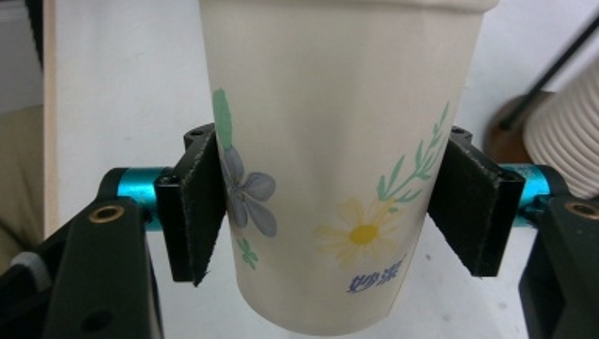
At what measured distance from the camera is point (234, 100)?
0.199ft

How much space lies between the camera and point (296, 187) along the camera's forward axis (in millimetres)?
63

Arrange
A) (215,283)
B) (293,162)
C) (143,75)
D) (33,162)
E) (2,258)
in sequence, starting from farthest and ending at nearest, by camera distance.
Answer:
1. (33,162)
2. (2,258)
3. (143,75)
4. (215,283)
5. (293,162)

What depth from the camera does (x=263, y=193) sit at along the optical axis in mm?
66

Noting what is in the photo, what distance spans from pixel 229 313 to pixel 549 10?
13.83 inches

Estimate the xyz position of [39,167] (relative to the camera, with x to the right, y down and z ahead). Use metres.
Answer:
(-0.241, -0.002, 0.309)

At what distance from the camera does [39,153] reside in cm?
31.3

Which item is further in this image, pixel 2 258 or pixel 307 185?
pixel 2 258

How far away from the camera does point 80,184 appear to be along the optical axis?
0.676 feet

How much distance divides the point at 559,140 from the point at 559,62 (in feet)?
0.144

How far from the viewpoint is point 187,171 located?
2.70 inches

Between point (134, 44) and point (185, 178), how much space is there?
0.796 feet

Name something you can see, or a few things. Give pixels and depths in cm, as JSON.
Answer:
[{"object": "flowered white paper cup", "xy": [333, 134], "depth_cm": 5.6}]

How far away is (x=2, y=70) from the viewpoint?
101.9cm

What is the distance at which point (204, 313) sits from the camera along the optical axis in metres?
0.176

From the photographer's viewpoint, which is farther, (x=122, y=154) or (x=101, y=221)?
(x=122, y=154)

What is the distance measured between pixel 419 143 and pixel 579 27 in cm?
32.8

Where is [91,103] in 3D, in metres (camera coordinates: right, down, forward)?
(-0.146, -0.046, 0.234)
